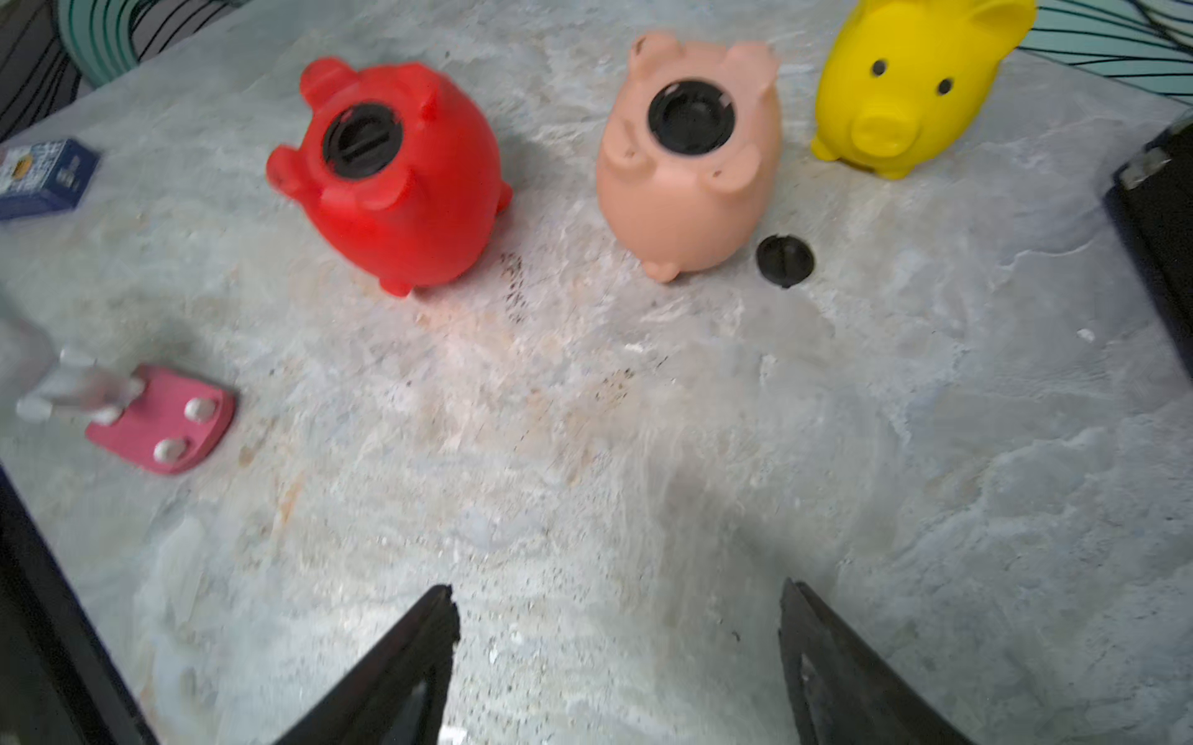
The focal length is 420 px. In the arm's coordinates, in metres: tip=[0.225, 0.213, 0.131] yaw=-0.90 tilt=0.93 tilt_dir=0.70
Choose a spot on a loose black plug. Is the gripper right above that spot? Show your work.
Loose black plug: at (784, 260)
Going straight down, the gripper lands at: (617, 601)
Error right in the image: about 0.113 m
Error up in the image: about 0.190 m
Image right, in the arm's axes = (cos(yaw), sin(yaw)) = (cos(-0.90), sin(-0.90)) = (0.622, -0.783)
Image up, in the arm's axes = (-sin(yaw), cos(yaw)) = (0.783, 0.622)
Move = error right * image right + error up * image up = 0.113 * (0.622, -0.783) + 0.190 * (0.783, 0.622) = (0.219, 0.030) m
Target = tip + move = (0.225, 0.213) + (0.219, 0.030) = (0.444, 0.243) m
Length of the move = sqrt(0.219^2 + 0.030^2) = 0.221 m
Lined up (within 0.02 m)? 0.221 >= 0.02, so no
